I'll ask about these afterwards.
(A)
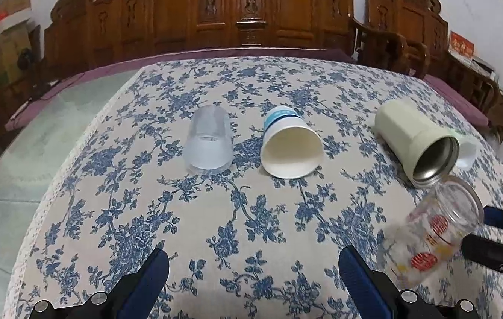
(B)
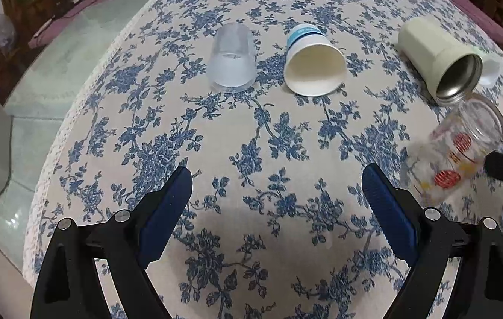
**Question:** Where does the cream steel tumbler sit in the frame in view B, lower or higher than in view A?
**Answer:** higher

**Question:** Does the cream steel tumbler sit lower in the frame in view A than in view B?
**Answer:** yes

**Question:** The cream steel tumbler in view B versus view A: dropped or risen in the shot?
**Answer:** risen

